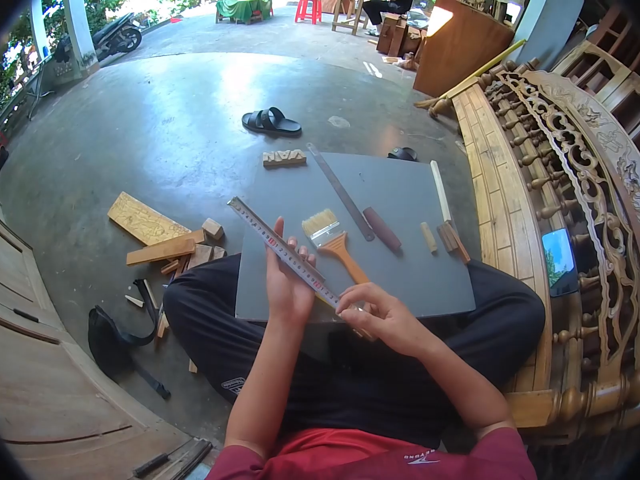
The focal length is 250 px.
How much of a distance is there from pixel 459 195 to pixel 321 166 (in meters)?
0.676

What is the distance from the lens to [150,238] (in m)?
0.630

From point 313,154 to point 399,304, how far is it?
40.2cm

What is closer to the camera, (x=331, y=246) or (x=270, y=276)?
(x=270, y=276)

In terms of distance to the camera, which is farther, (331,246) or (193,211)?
(193,211)

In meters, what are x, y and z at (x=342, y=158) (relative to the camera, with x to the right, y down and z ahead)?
(0.055, -0.200, 0.580)

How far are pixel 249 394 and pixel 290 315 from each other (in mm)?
146

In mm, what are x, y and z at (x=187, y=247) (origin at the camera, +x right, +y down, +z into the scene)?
(-367, 21, 612)

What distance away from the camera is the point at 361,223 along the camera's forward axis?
485 mm

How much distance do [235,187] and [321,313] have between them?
0.565 meters

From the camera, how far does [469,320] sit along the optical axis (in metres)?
0.409

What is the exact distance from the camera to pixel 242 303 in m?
0.391

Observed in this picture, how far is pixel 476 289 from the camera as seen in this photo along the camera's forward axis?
43.6 centimetres

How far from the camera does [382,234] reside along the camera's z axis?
470 millimetres

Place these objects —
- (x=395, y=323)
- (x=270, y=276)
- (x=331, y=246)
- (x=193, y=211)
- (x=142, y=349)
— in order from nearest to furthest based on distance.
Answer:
(x=395, y=323)
(x=270, y=276)
(x=331, y=246)
(x=142, y=349)
(x=193, y=211)

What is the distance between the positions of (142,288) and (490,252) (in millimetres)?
973

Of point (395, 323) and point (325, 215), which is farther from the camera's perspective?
point (325, 215)

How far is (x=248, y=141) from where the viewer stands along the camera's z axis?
904 mm

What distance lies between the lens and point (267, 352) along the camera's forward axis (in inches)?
13.26

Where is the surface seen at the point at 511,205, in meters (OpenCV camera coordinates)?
(0.526, -0.097, 0.522)

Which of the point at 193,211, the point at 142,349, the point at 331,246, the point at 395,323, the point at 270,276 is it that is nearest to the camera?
the point at 395,323

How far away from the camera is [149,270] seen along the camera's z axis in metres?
0.596

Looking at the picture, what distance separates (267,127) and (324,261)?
2.371 feet
